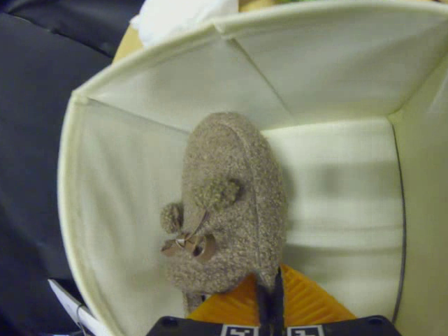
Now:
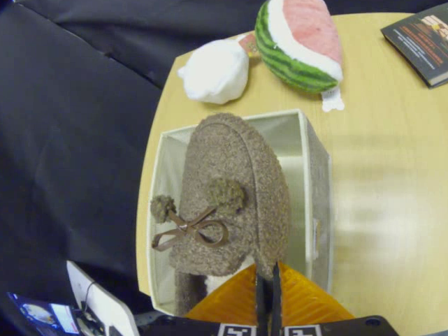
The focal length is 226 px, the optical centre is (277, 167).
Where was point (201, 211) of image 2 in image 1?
moved
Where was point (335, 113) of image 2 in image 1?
hidden
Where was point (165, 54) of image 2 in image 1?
[120, 17]
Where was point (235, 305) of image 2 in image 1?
on the gripper
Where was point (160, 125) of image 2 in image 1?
hidden
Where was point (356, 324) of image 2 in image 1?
on the gripper
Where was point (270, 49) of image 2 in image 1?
out of view
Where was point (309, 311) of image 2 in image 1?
on the gripper
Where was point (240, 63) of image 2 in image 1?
out of view
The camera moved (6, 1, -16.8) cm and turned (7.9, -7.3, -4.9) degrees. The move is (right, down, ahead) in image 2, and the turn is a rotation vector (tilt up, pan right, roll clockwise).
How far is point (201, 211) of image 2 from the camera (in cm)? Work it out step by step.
In image 1: it moved, so can't triangulate
Depth by eye ≈ 13.8 cm
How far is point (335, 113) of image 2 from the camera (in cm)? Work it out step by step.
In image 1: hidden, so can't triangulate
Depth by eye ≈ 37.5 cm
